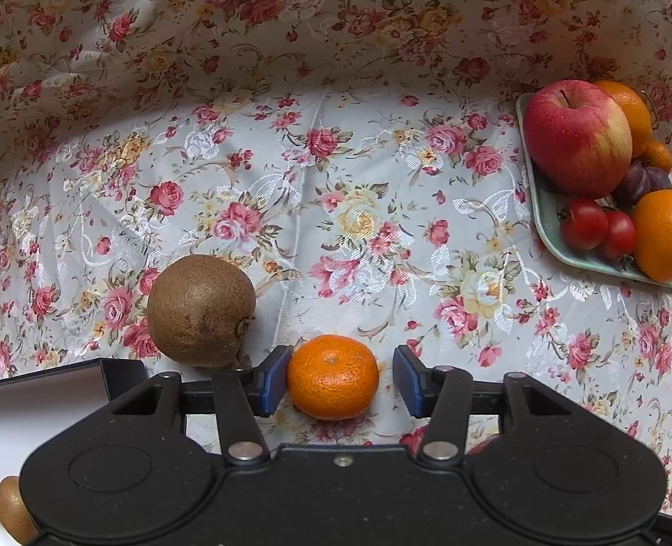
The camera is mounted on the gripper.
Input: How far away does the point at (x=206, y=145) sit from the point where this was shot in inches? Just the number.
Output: 8
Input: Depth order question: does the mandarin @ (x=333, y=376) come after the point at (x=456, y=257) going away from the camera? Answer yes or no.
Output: No.
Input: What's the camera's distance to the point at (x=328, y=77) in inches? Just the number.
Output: 8
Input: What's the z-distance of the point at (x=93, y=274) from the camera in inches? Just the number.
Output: 7
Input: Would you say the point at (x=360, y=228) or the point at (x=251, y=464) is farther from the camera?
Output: point at (x=360, y=228)
